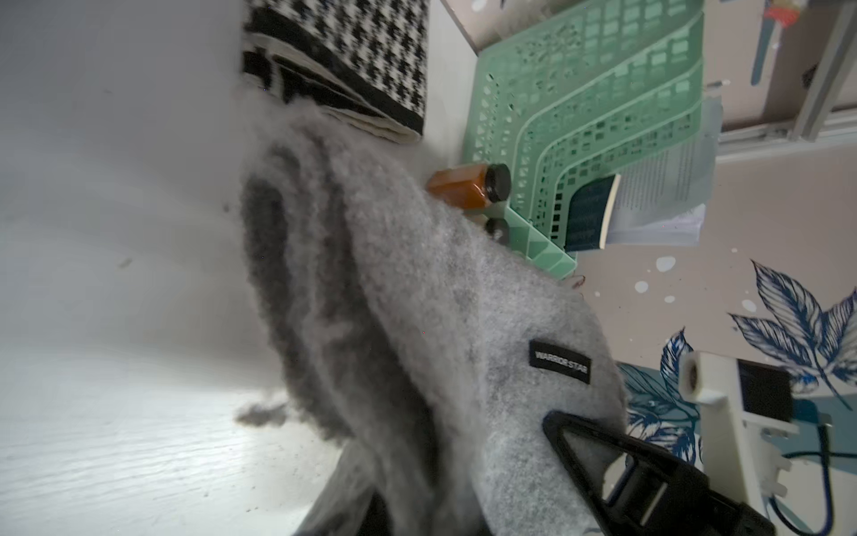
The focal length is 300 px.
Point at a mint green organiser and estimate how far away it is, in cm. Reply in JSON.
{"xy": [549, 75], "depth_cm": 40.3}
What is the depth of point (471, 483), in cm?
7.2
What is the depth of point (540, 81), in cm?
41.0
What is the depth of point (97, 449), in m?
0.192
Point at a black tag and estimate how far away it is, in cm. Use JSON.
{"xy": [551, 358], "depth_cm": 21.3}
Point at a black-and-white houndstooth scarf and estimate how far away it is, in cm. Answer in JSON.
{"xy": [340, 52], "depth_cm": 25.6}
